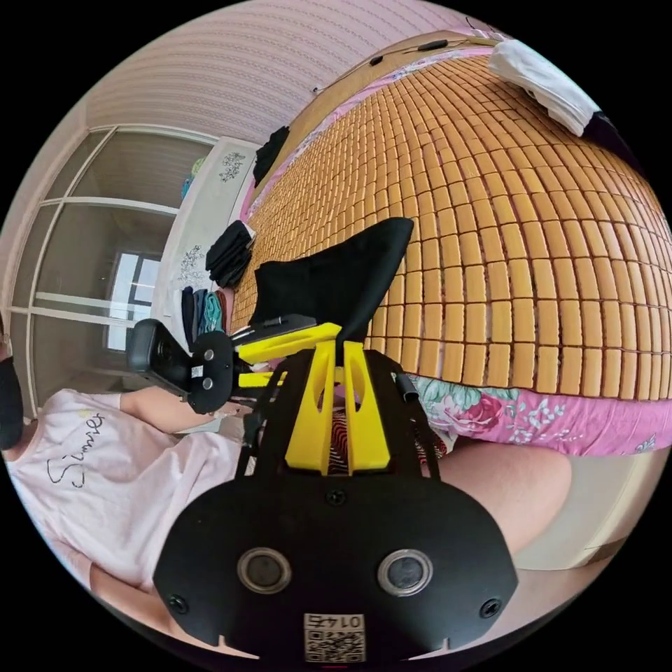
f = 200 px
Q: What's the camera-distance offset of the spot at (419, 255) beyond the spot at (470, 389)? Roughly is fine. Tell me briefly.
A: Around 0.05 meters, I think.
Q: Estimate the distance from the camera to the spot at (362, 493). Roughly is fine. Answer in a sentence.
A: That's 0.05 meters.
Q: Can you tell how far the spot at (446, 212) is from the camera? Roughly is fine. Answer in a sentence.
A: It's about 0.20 meters away.
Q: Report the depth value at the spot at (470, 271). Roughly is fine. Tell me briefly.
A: 0.18 meters or so.
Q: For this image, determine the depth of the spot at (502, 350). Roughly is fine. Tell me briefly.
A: Looks like 0.16 meters.
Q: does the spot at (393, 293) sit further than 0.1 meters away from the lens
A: Yes
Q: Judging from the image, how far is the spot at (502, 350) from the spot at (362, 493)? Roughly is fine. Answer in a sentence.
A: That's roughly 0.20 meters.
